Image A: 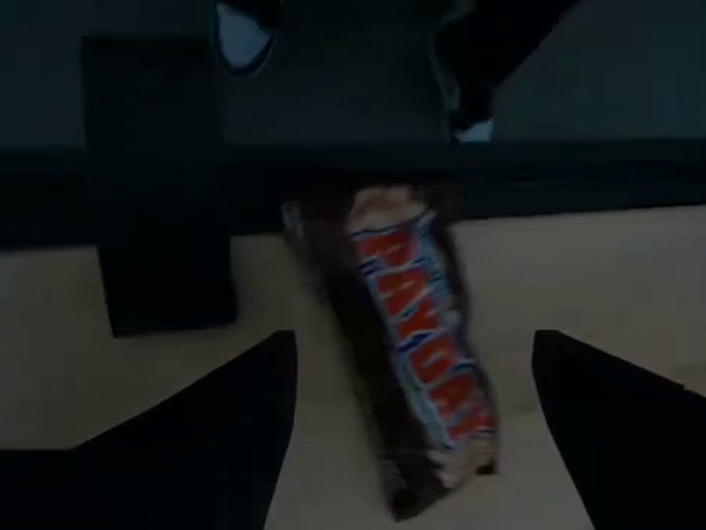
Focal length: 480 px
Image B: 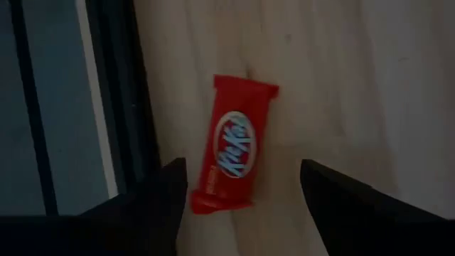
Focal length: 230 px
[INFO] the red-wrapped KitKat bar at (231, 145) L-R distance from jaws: Left: 0.009 m
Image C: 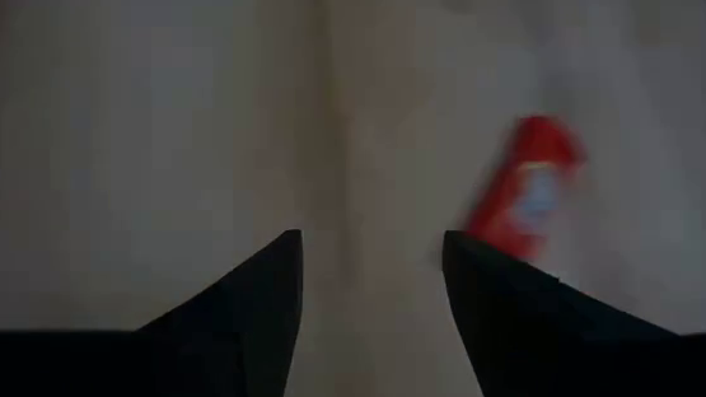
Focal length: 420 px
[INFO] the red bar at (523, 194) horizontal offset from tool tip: Right: 0.072 m
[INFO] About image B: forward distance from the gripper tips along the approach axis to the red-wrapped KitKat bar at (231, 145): 0.014 m
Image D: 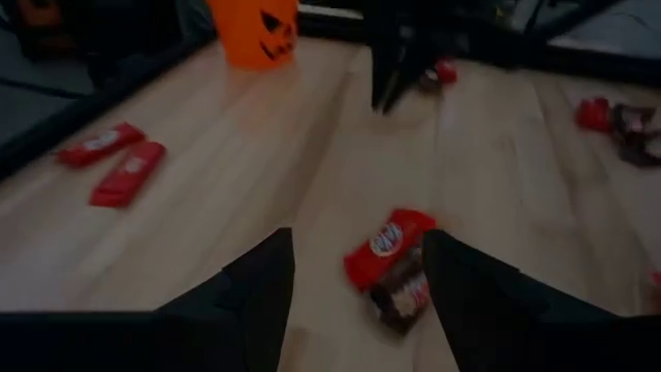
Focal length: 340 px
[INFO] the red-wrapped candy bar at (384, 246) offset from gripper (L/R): Right: 0.030 m
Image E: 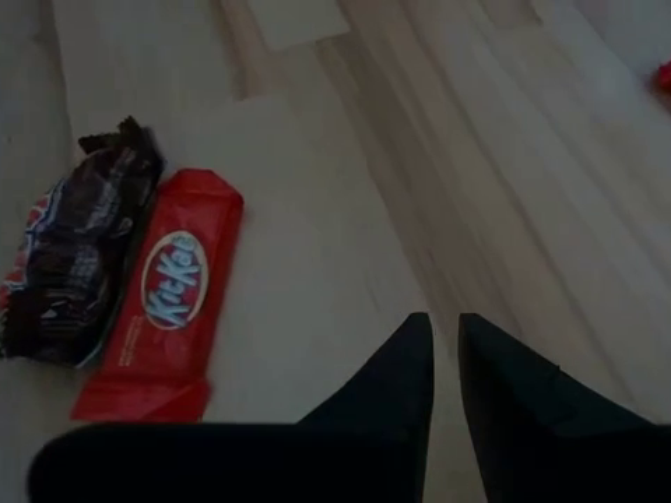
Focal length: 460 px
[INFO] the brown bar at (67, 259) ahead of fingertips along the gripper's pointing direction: 0.042 m
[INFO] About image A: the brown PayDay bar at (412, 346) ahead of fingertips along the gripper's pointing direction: 0.009 m
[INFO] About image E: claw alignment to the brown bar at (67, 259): Left: 0.121 m; up: 0.003 m
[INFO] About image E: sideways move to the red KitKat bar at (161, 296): Left: 0.094 m
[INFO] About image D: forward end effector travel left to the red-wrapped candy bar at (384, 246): 0.136 m
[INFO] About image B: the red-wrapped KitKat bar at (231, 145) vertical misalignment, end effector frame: Up: 0.007 m
